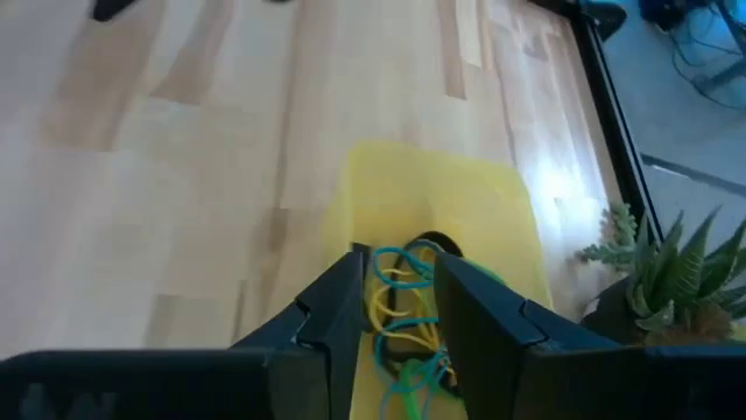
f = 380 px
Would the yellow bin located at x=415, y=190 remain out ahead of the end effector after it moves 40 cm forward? no
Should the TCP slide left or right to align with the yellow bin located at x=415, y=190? right
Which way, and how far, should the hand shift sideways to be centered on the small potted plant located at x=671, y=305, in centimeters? right: 15.6 cm
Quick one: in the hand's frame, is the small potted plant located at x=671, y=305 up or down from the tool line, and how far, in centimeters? down: 6.8 cm
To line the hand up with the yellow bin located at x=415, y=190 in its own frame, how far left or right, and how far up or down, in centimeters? right: 2.0 cm / down: 2.7 cm
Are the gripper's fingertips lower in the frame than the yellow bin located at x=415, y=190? yes
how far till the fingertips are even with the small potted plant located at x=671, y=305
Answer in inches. 3.2 in
